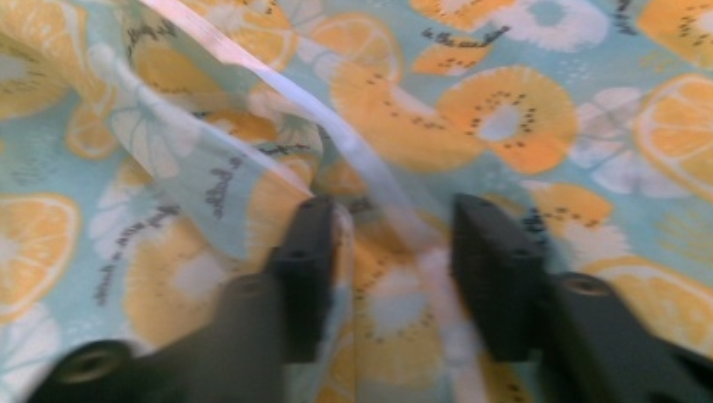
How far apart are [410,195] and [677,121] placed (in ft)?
0.24

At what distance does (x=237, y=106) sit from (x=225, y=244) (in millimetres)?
62

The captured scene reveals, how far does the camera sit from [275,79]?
0.12 meters

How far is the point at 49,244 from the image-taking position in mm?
132

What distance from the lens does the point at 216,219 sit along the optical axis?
0.10 metres

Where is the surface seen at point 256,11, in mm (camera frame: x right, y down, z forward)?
(-44, -85, 169)

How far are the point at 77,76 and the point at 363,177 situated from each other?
11.4cm

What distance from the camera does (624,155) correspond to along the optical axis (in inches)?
3.80

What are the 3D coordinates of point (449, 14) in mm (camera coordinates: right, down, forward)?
(38, -77, 157)

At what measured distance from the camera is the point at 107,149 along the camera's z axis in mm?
145

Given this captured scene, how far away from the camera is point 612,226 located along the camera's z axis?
3.44 inches

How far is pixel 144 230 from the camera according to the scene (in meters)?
0.11

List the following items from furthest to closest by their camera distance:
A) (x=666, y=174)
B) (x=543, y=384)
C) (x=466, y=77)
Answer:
(x=466, y=77) > (x=666, y=174) > (x=543, y=384)

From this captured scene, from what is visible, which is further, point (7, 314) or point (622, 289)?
point (7, 314)

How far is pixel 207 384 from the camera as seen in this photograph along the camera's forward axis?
51 mm

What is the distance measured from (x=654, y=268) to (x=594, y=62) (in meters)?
0.08

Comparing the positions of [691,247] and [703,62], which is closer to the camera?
[691,247]

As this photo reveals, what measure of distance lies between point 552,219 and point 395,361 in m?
0.05

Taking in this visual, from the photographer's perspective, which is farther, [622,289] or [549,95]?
[549,95]

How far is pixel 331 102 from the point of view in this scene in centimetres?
12.8

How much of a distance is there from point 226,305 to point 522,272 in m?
0.05

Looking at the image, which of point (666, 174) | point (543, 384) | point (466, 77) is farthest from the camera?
point (466, 77)

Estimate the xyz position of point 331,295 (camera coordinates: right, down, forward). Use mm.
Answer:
(-6, 21, 86)
